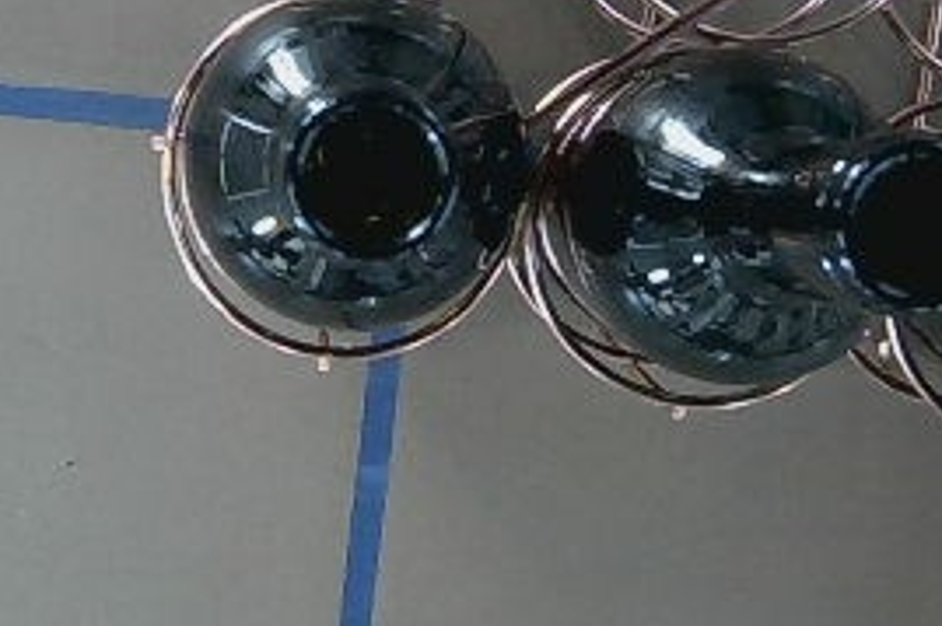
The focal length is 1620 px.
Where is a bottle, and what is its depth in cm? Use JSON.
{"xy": [733, 208], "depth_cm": 29.9}
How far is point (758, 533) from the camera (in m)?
0.51
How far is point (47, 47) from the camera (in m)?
0.49
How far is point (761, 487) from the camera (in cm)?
50.7
